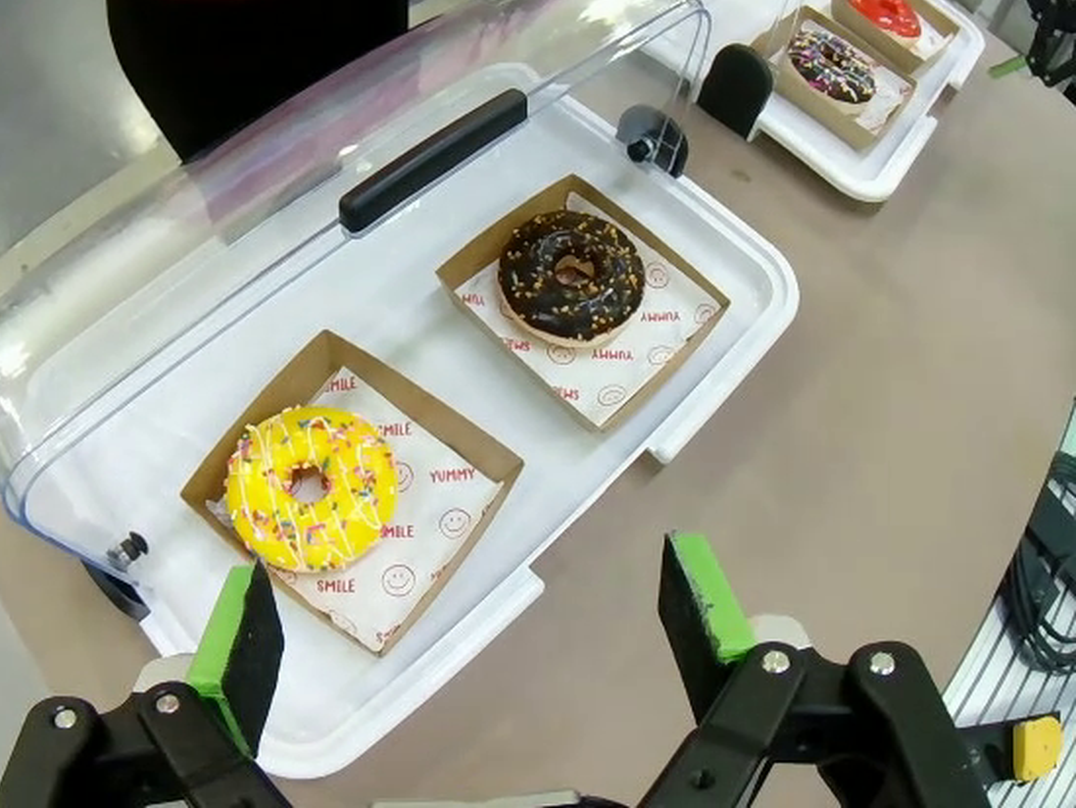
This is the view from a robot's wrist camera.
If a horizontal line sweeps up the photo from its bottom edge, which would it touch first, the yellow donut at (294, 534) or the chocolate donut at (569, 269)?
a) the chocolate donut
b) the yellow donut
b
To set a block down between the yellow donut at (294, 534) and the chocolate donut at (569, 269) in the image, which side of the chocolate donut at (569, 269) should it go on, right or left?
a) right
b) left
b
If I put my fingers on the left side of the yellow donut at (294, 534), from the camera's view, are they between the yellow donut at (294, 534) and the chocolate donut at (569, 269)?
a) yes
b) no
b
